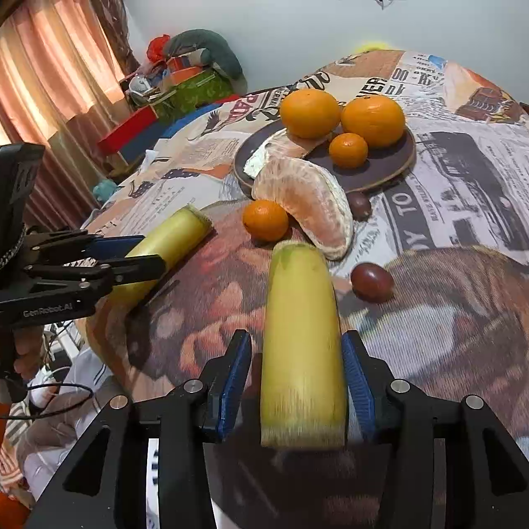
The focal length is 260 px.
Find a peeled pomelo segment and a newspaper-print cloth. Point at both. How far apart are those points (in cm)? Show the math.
Peeled pomelo segment: pixel (305, 188), depth ≈ 17.5 cm
Newspaper-print cloth: pixel (505, 308), depth ≈ 12.2 cm
Gap across the image ≈ 15.1 cm
Depth gap = 17.5 - 12.2 = 5.3 cm
Total distance = √(gap across the image² + depth gap²) = √(15.1² + 5.3²) = 16.0 cm
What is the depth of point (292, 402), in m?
0.092
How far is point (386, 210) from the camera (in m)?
0.182
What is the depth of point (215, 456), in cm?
10.9
